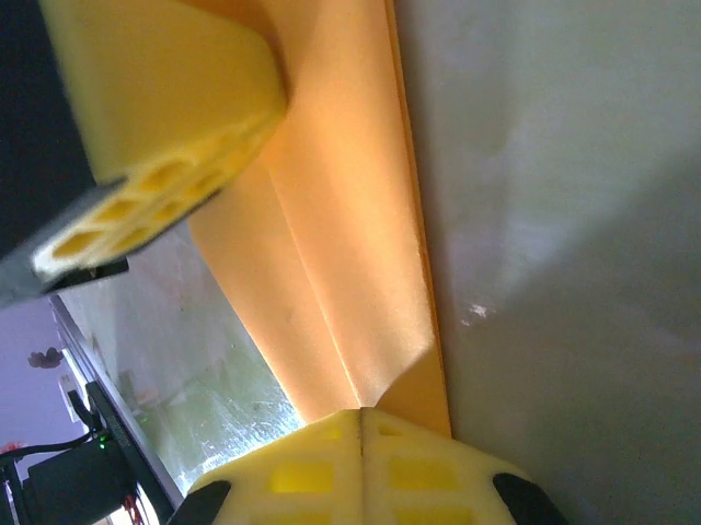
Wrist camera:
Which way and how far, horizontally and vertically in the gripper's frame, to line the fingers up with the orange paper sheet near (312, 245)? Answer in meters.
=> The alignment correction needed for the orange paper sheet near (312, 245) in gripper coordinates is 0.011 meters to the left and 0.037 meters up.
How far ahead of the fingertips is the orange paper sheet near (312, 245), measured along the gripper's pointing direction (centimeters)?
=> For the fingertips to be even with the orange paper sheet near (312, 245), the arm must advance 1.7 centimeters.
